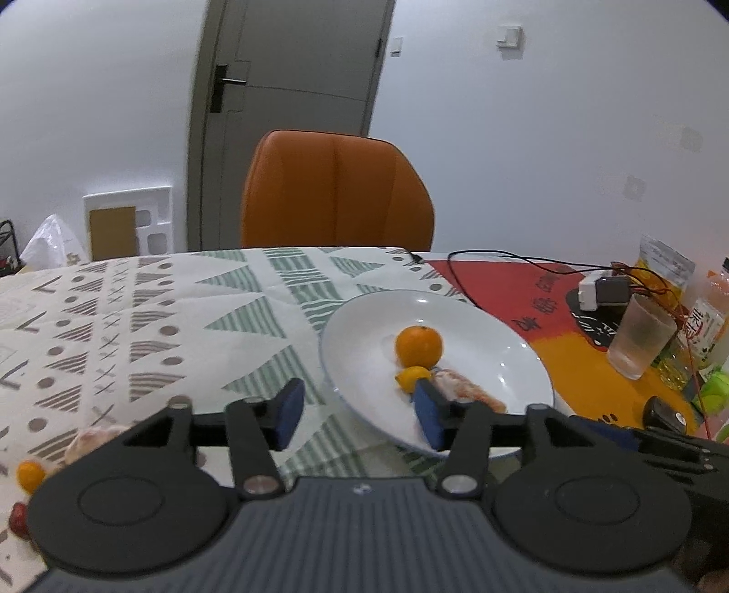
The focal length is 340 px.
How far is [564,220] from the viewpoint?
2.508 feet

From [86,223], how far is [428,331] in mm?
1635

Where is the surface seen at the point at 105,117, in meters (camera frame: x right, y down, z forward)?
(-1.130, -0.830, 1.001)

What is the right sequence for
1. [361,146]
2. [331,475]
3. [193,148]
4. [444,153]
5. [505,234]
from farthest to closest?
[193,148] → [444,153] → [505,234] → [361,146] → [331,475]

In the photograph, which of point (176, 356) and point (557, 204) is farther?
point (557, 204)

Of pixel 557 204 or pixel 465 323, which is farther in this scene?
pixel 557 204

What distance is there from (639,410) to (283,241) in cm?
67.1

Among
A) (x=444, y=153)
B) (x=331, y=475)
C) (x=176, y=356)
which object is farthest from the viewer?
(x=444, y=153)

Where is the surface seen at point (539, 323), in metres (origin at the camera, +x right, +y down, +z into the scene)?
(0.260, 0.027, 0.447)

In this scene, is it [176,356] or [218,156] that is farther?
[218,156]

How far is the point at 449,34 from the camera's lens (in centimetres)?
97.6

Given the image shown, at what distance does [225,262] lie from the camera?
0.416 m

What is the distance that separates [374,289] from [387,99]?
139.3 cm

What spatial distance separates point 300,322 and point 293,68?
4.845ft

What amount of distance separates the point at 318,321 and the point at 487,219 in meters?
0.870

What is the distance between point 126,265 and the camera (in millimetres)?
367

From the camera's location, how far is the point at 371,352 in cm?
30.6

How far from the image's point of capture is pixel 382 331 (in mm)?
327

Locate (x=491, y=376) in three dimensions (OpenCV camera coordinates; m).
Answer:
(0.125, 0.069, 0.306)

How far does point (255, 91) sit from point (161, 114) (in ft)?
1.452

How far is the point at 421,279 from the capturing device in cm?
46.7

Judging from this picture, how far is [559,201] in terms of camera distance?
768 mm

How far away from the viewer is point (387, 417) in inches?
9.82
